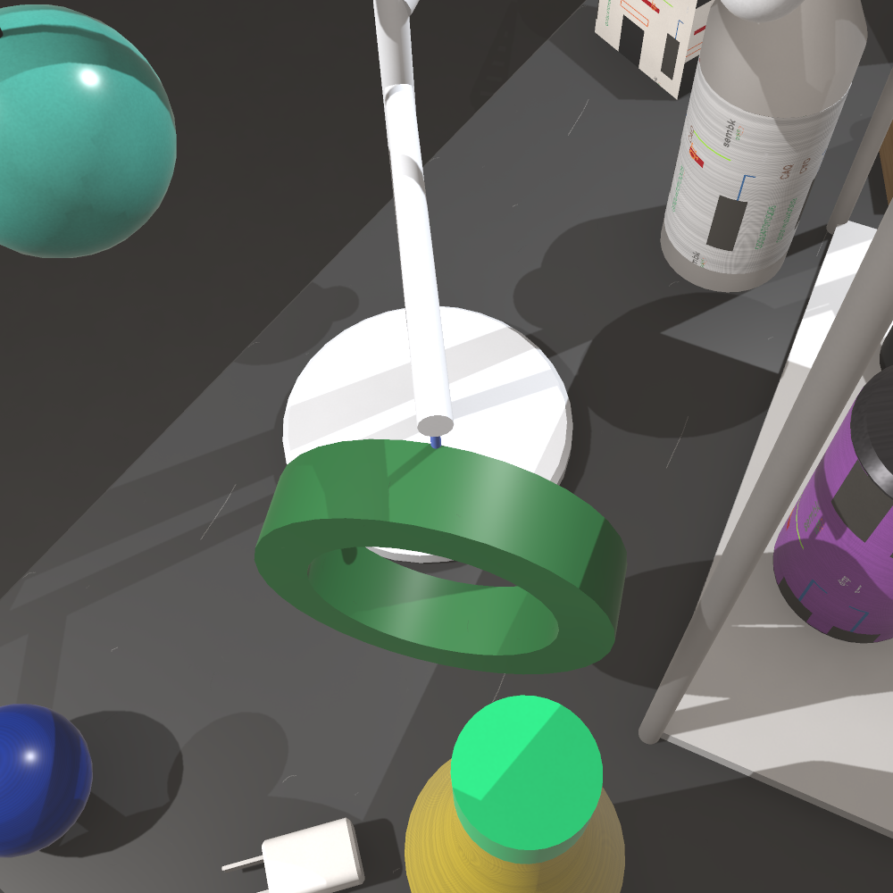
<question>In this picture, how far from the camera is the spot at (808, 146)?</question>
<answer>0.470m.</answer>
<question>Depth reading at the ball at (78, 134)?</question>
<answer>0.267m.</answer>
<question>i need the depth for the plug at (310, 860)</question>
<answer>0.405m.</answer>
